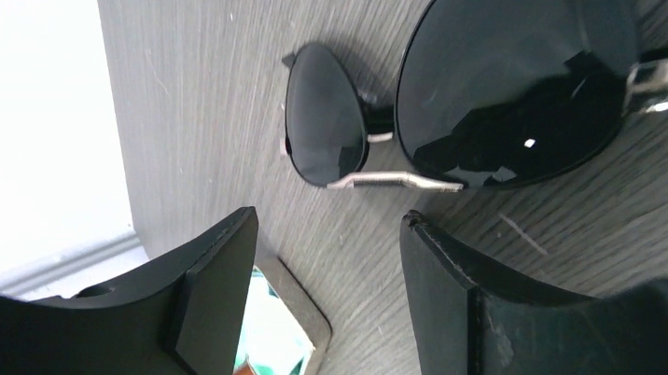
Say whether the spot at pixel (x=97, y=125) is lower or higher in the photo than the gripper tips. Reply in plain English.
In the photo, the spot at pixel (x=97, y=125) appears higher than the gripper tips.
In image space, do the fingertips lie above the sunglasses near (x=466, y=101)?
No.
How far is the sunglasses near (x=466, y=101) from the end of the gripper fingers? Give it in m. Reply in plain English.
The sunglasses near (x=466, y=101) lies roughly 0.074 m from the fingertips.
